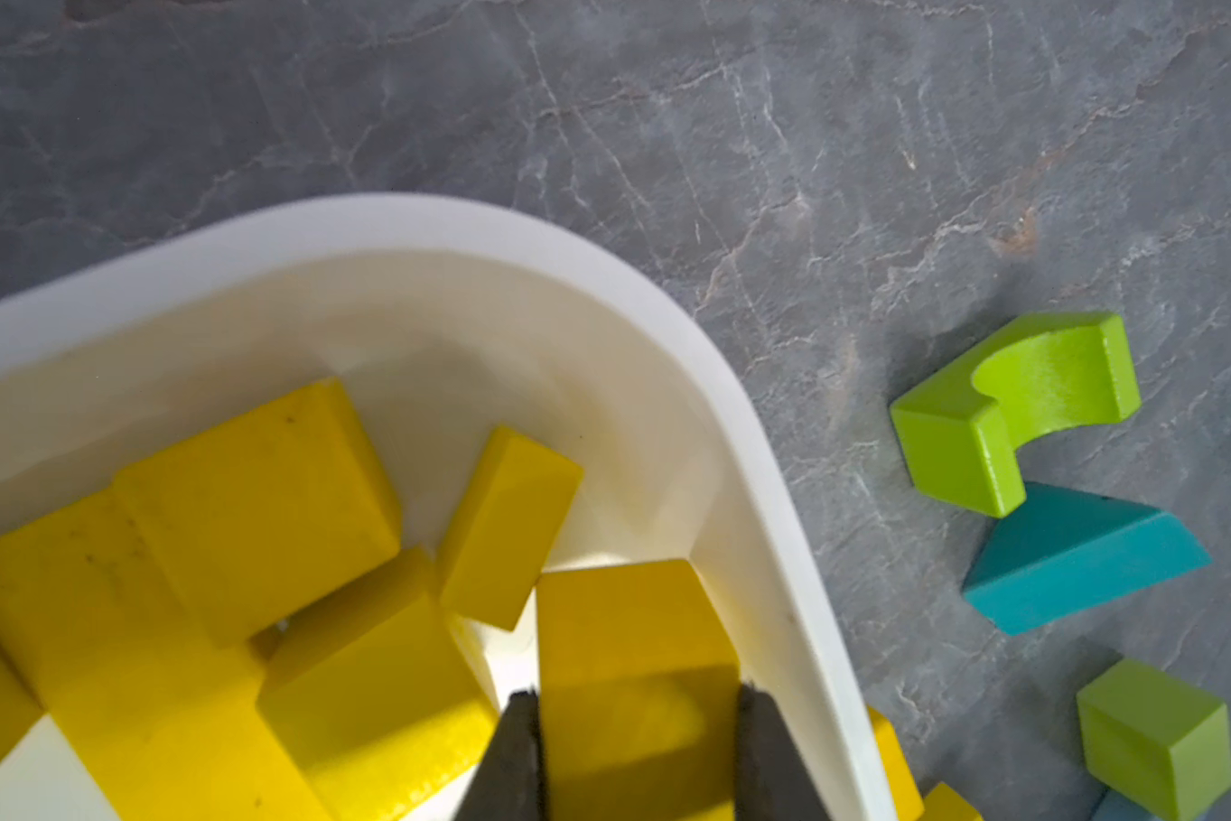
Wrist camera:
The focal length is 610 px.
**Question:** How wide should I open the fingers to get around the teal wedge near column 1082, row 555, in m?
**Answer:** It's about 0.035 m across.

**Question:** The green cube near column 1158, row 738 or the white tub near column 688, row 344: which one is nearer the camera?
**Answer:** That would be the white tub.

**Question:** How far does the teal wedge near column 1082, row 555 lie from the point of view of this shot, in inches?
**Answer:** The depth is 6.8 in.

